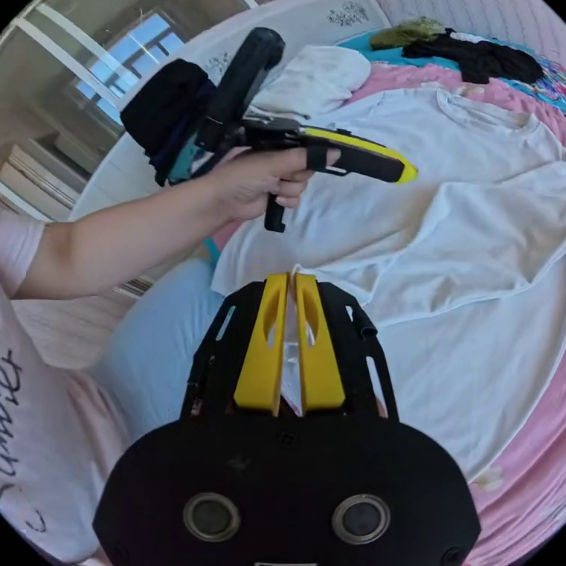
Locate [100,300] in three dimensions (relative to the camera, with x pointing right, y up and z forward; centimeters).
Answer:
(-130.9, -14.2, 116.2)

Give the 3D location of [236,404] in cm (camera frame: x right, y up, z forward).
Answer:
(-1.5, -3.9, 6.0)

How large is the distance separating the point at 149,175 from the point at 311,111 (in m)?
1.201

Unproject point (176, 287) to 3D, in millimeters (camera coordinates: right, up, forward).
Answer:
(-229, -11, 417)

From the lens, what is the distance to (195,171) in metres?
0.608

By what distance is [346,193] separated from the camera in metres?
0.299

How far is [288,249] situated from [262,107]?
464mm

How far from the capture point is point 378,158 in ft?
0.484

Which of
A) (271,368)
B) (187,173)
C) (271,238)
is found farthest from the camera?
(187,173)

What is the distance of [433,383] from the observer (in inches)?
6.05

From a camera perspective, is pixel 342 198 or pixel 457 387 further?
pixel 342 198

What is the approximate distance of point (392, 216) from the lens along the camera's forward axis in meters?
0.247

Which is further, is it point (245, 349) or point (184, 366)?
point (184, 366)

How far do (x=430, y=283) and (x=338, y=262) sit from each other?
108 mm

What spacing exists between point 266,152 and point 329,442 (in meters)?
0.190

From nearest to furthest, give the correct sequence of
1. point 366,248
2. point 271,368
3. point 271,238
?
point 271,368 → point 366,248 → point 271,238

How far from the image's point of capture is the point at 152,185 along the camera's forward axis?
1.134 metres

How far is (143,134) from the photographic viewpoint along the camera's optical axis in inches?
18.76

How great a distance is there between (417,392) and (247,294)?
0.606ft

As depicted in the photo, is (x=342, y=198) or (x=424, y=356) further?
(x=342, y=198)

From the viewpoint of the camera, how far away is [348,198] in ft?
0.965

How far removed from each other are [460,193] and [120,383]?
0.614 meters

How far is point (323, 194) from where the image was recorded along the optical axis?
321 millimetres
